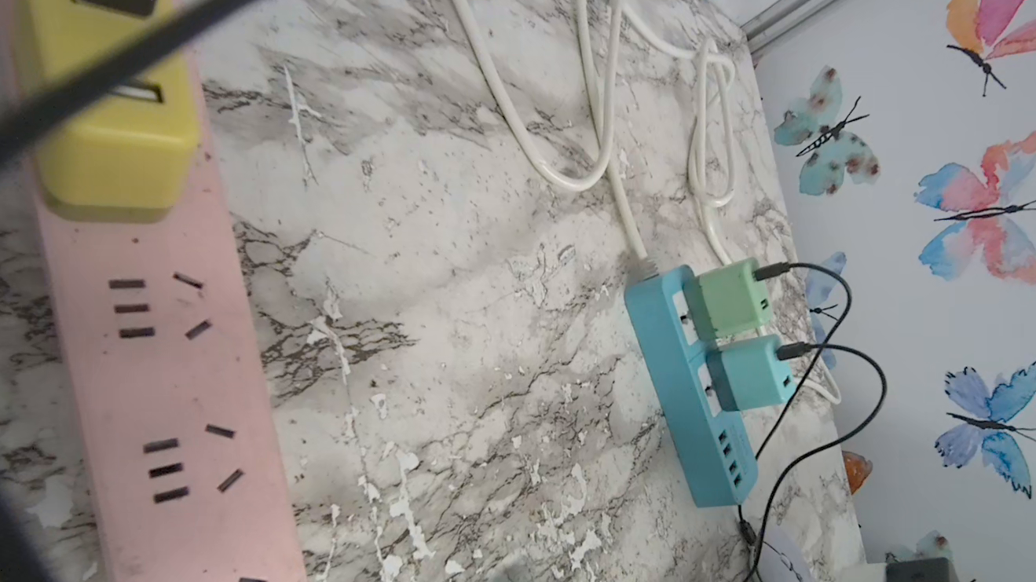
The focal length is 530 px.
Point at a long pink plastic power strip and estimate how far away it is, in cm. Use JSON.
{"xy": [151, 301], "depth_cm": 14.6}
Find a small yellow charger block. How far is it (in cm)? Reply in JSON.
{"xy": [115, 161], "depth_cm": 11.7}
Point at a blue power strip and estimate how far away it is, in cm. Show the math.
Location: (712, 442)
Opposite edges: (655, 277), (731, 504)
Span in the image = sqrt((731 - 655)**2 + (504 - 277)**2) = 239 px
Real span ~ 15.6 cm
Distance from the camera = focal length * real span / span in the image = 530 * 15.6 / 239 = 34.6 cm
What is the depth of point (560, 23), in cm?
36.6
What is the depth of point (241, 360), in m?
0.161
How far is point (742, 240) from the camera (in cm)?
53.3
